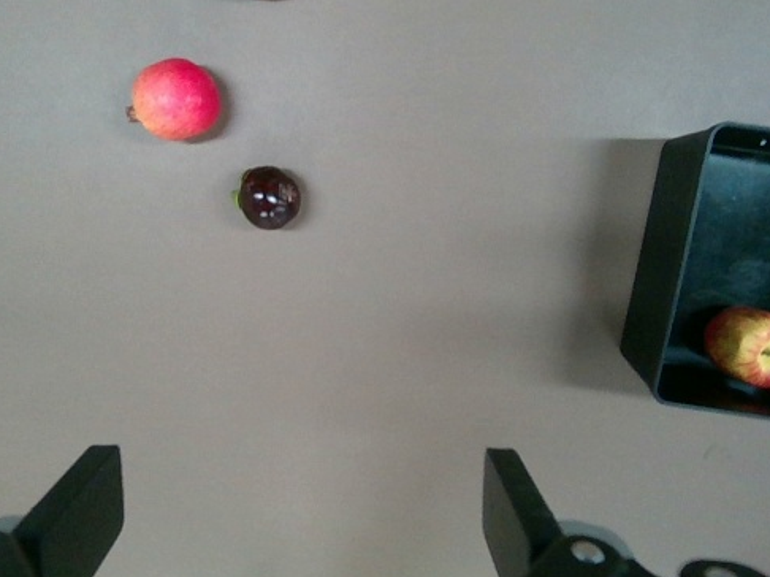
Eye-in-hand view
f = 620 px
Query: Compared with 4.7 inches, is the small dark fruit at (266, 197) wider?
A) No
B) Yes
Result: A
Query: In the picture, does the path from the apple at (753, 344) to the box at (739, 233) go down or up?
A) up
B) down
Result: A
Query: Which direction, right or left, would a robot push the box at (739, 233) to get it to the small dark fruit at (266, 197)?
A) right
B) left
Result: B
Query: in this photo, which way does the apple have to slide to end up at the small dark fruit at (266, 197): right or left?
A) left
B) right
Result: A
